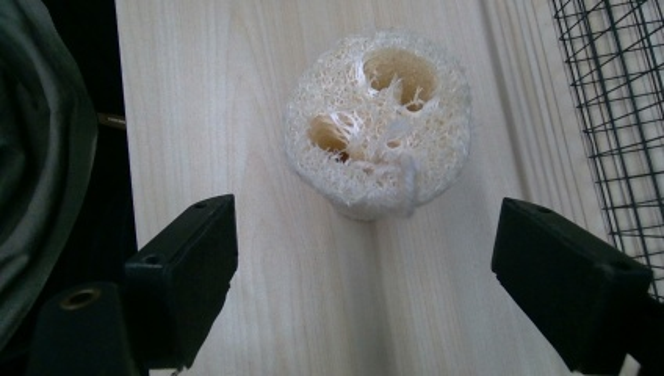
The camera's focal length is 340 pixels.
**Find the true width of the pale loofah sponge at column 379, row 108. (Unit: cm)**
5.8

